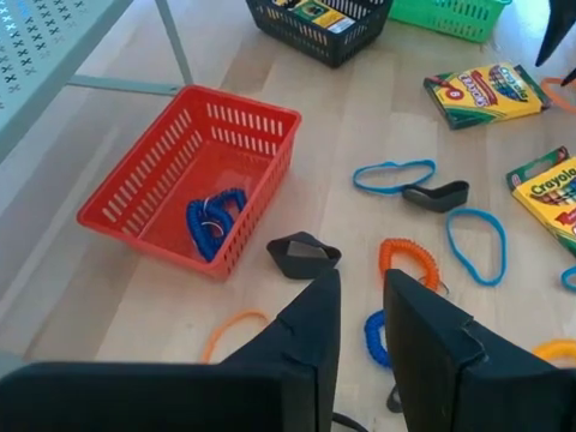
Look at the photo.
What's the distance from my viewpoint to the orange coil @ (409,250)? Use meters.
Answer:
0.301 meters
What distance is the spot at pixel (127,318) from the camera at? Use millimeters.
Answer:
301 millimeters
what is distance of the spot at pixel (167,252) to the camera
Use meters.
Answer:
0.263 meters
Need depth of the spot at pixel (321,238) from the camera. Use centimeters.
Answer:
32.1 centimeters
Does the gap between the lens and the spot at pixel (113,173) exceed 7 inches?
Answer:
Yep
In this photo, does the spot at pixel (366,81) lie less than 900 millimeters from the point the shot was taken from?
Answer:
Yep
